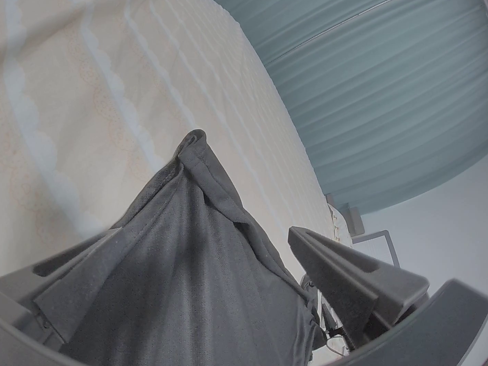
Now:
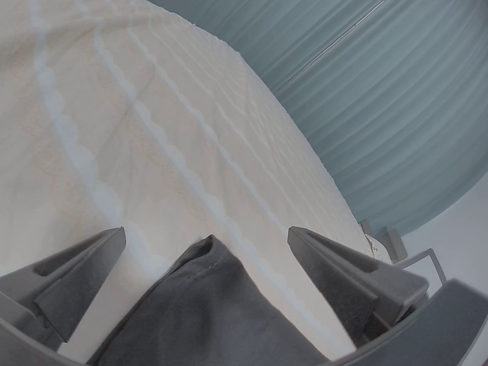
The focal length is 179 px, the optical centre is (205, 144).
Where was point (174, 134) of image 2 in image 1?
[200, 73]
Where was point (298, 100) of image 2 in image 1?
[284, 75]
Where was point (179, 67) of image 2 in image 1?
[198, 32]
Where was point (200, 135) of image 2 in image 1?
[214, 78]
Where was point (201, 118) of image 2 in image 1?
[213, 69]
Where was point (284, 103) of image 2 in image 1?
[271, 77]
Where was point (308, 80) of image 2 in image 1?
[296, 59]
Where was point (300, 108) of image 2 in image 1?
[285, 83]
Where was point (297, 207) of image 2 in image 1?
[270, 145]
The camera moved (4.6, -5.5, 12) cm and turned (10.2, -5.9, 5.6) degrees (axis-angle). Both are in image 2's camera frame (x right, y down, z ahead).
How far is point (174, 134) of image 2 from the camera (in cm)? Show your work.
Same point in image 1: (200, 73)
Lens distortion: small
Without the rotation = (200, 73) rotated by (-10.2, 5.9, -5.6) degrees = (213, 108)
Shift in x = 213 - 174 = 39 px
Pixels from centre = 213 - 205 = 8 px
Depth = (focal length × move right - pixels from centre × move ahead) / shift = (179 × 4.6 - 8 × 12) / 39 = (823.4 - 96) / 39 = 727.4 / 39 = 18.7 cm
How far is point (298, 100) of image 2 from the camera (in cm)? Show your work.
Same point in image 1: (284, 75)
Lens distortion: too large to triangulate
Estimated depth ≈ 120.4 cm
